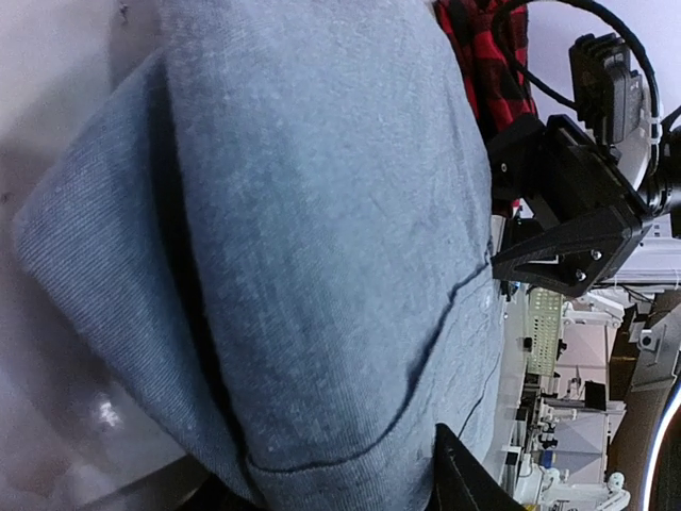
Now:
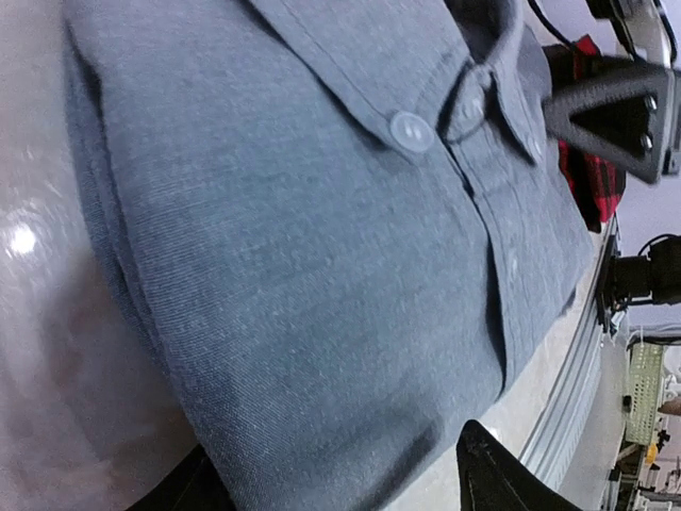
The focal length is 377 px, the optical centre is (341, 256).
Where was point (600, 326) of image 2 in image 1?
[504, 296]
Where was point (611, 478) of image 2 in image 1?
[518, 418]
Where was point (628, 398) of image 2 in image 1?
[528, 340]
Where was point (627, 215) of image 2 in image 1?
hidden
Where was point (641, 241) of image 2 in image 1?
hidden
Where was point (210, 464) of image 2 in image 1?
on the gripper
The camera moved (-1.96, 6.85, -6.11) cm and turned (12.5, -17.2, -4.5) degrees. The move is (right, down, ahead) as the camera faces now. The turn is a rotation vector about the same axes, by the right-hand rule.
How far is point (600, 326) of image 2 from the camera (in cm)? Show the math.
Match in image 1: (504, 296)
Lens distortion: too large to triangulate
Depth by eye ≈ 40.9 cm
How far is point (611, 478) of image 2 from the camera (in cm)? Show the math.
Match in image 1: (518, 418)
Lens distortion: too large to triangulate
Depth by eye ≈ 54.7 cm
